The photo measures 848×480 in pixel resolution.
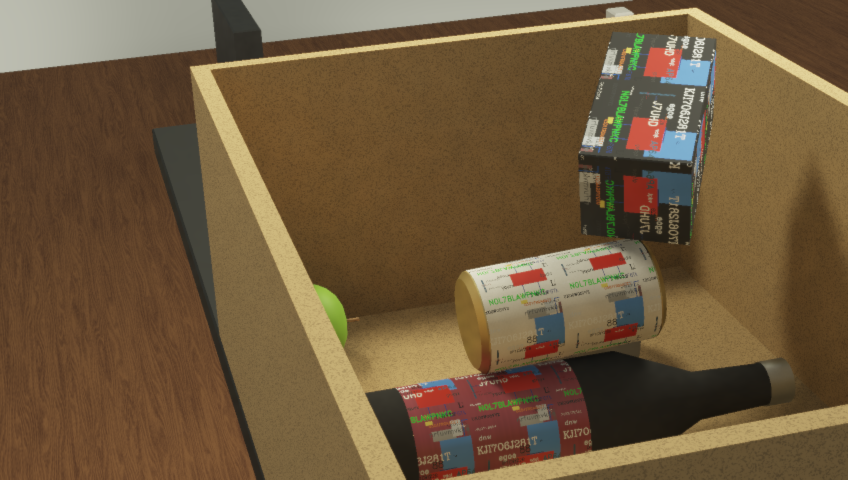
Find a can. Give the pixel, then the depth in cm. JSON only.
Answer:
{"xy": [560, 304], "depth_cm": 91.0}

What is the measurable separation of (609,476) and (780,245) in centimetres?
53.0

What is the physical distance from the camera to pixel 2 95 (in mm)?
4892

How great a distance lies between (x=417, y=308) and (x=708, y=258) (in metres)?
0.24

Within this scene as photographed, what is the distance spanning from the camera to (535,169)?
3.848 ft

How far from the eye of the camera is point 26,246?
12.219ft

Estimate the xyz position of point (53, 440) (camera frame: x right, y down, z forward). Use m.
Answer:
(-0.713, 0.386, 2.851)

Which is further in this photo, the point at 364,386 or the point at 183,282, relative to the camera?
the point at 183,282

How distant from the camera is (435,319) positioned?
1.17m

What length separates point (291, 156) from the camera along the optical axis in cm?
111.5

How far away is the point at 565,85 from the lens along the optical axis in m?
1.15

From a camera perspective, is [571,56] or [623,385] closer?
[623,385]

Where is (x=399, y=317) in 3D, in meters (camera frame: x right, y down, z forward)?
(-0.019, 0.062, 1.178)

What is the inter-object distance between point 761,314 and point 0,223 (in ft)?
10.12

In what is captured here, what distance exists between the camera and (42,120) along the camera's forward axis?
4.63 meters

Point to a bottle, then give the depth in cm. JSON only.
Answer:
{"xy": [561, 410], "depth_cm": 91.1}

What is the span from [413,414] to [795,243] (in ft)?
1.04

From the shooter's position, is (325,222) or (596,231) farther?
(325,222)

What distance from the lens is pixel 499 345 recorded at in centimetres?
90.5
